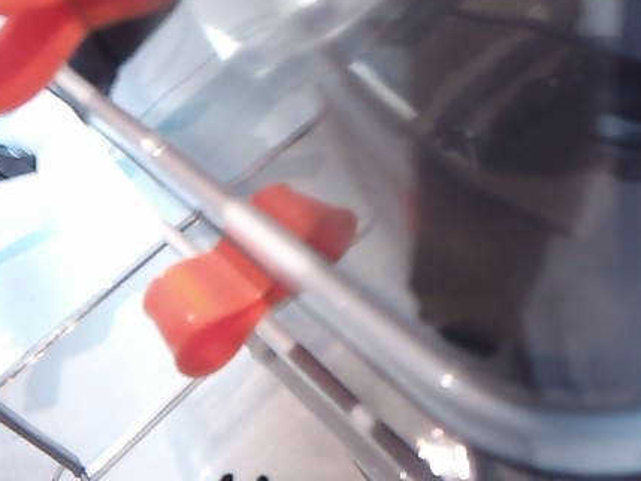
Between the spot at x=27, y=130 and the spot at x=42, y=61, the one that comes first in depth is the spot at x=42, y=61.
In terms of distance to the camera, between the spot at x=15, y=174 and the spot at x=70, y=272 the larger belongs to the spot at x=70, y=272.
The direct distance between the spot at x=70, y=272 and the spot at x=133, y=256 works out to 1.6 inches.
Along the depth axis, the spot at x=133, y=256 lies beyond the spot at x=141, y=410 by 2.9 inches.
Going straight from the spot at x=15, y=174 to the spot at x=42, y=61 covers 11.8 inches.
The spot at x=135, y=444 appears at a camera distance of 12.0 inches.
